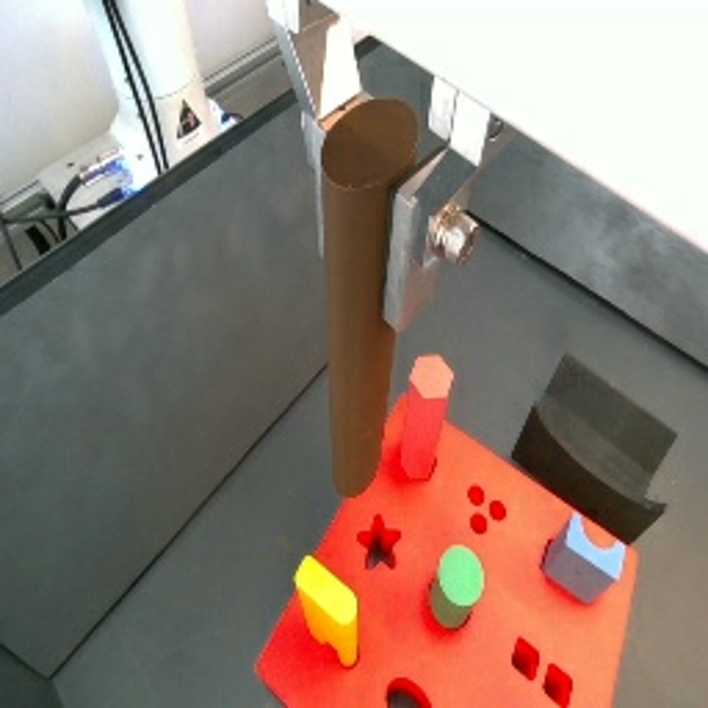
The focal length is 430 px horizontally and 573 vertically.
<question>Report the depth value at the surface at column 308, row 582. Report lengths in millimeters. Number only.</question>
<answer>259</answer>
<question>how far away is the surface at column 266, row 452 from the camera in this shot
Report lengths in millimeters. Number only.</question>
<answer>471</answer>
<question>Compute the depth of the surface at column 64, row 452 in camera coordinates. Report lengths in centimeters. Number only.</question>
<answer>37.1</answer>
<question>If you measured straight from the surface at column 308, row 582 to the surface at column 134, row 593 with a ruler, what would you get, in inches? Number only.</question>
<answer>9.4</answer>
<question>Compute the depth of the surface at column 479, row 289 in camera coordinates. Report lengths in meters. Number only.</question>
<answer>0.579</answer>
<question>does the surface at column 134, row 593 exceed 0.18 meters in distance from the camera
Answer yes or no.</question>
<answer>Yes</answer>
